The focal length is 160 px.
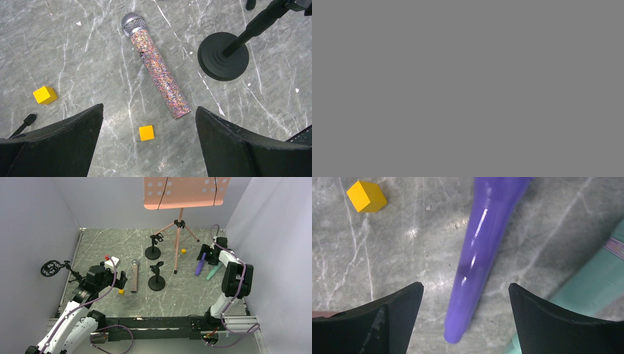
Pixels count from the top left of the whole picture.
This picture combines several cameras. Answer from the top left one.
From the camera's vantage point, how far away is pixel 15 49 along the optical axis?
0.337m

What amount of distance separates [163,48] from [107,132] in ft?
0.687

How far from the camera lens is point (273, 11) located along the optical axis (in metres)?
0.181

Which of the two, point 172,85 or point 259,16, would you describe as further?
point 172,85

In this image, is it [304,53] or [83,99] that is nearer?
[83,99]

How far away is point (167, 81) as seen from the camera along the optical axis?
11.74 inches

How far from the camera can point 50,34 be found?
1.136 feet

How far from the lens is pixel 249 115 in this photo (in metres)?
0.329

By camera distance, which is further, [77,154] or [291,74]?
[291,74]

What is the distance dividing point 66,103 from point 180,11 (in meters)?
0.321

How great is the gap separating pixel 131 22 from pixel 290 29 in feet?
1.214

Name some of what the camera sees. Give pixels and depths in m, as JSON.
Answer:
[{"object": "glittery microphone", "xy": [158, 72], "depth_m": 0.300}]

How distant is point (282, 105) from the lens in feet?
1.099

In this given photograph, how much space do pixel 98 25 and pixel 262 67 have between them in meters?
0.378

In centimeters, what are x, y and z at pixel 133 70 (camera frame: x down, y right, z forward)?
(-4.1, -4.7, 33.8)

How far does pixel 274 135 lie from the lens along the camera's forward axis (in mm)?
323

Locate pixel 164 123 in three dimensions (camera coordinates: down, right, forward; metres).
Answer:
(0.069, 0.018, 0.319)

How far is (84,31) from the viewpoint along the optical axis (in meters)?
0.351
